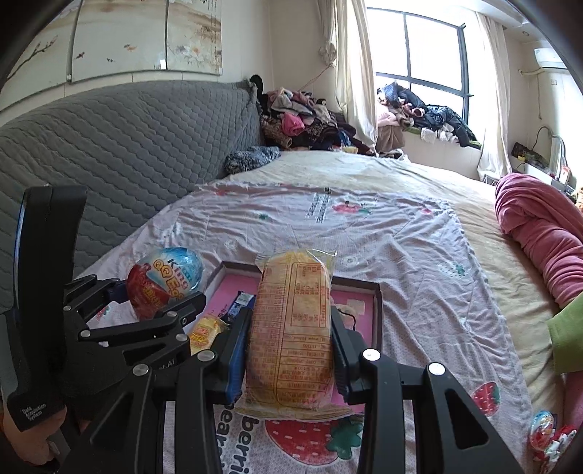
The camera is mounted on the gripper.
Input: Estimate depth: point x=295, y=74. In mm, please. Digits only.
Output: 1874
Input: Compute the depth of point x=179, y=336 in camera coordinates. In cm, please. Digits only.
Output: 11.4
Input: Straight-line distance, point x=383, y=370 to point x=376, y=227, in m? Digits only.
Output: 0.530
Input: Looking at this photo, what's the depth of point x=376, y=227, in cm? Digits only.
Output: 54.5
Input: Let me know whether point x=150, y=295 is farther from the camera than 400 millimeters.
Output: no
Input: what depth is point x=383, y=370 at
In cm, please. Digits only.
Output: 6.5
